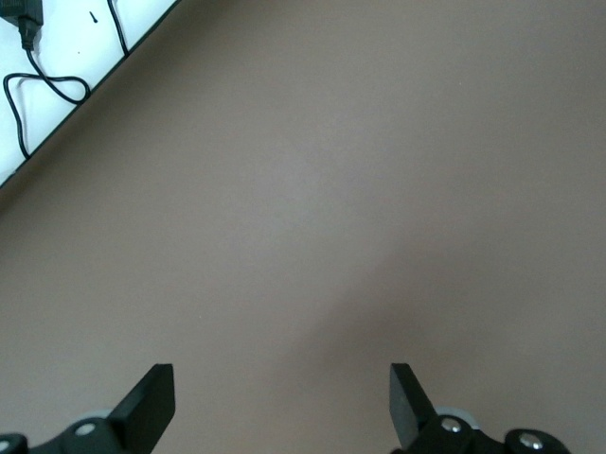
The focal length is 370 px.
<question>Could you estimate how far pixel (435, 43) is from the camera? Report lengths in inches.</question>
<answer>It's 19.2 in away.</answer>
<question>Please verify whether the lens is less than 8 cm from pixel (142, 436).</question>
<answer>no</answer>
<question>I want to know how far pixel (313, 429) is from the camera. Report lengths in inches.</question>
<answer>About 20.2 in.</answer>
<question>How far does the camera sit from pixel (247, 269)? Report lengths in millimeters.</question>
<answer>Its depth is about 518 mm.</answer>
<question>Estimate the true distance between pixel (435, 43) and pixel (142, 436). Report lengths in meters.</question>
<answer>About 0.537 m.</answer>
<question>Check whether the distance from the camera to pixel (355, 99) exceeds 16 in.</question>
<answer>yes</answer>
